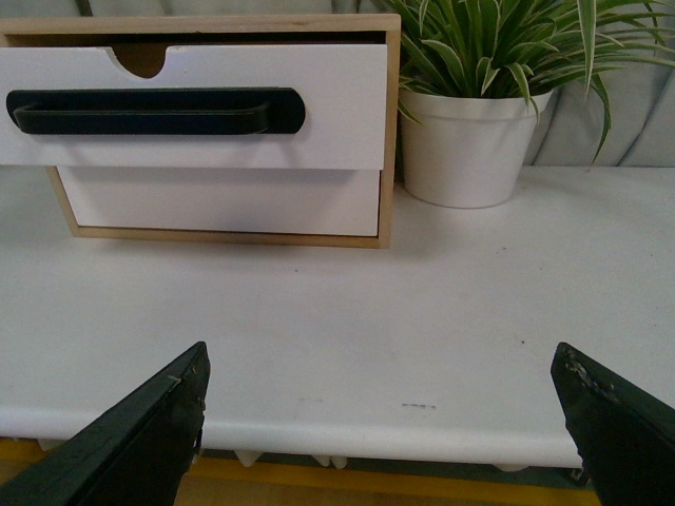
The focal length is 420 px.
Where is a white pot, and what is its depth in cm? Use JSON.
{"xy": [467, 147], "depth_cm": 46.7}
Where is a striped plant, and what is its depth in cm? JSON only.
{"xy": [465, 47], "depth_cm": 44.7}
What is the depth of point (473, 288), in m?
0.378
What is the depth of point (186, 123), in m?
0.274
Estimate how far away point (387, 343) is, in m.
0.319
